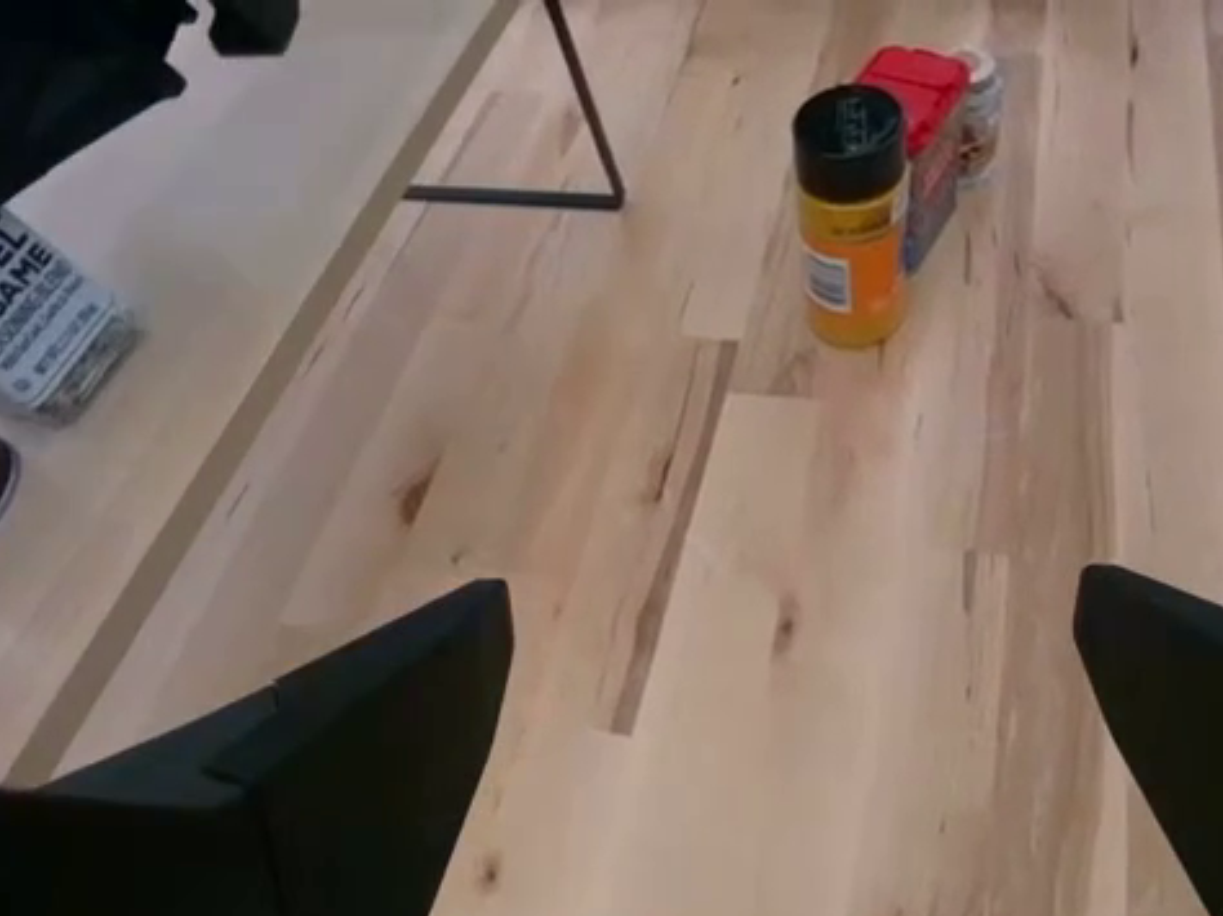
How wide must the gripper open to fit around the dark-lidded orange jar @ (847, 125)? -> ~42mm
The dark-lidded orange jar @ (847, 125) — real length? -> ~114mm
